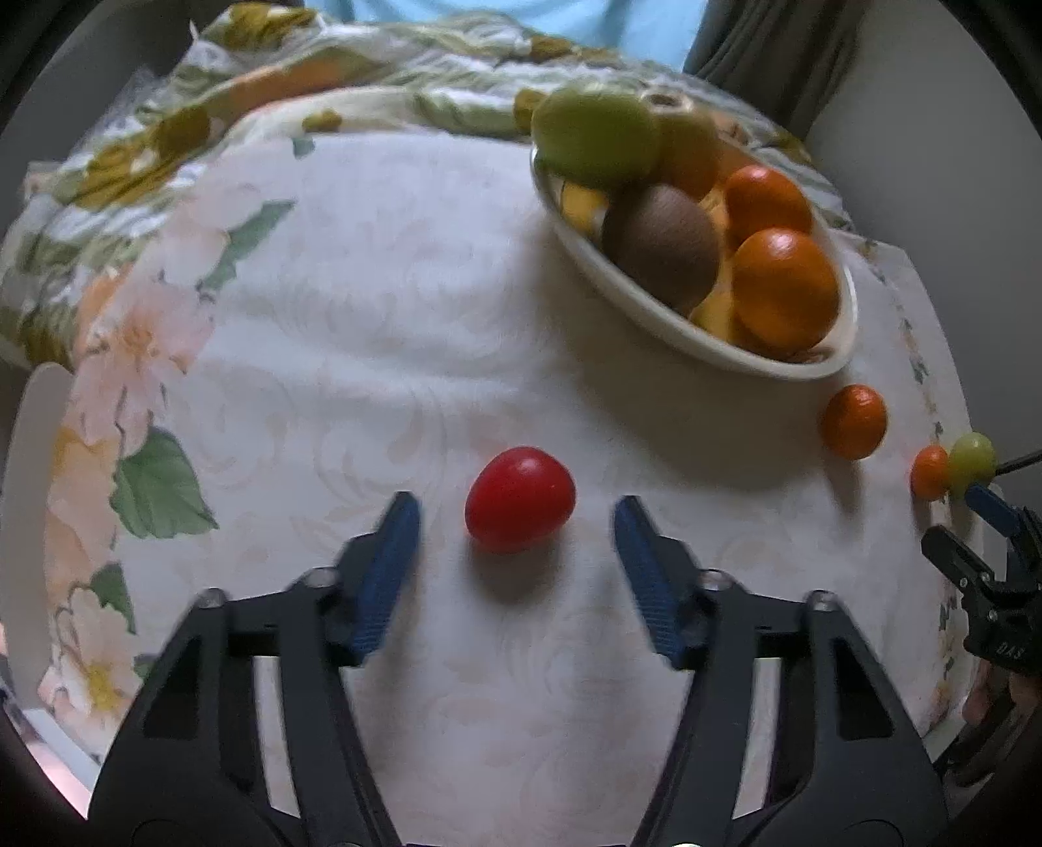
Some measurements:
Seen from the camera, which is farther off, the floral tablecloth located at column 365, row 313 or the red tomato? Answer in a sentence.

The floral tablecloth lies farther out.

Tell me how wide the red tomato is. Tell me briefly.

36 millimeters

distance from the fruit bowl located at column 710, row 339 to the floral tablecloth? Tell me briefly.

Estimated: 134 millimeters.

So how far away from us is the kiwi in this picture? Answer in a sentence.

I'd say 135 millimeters.

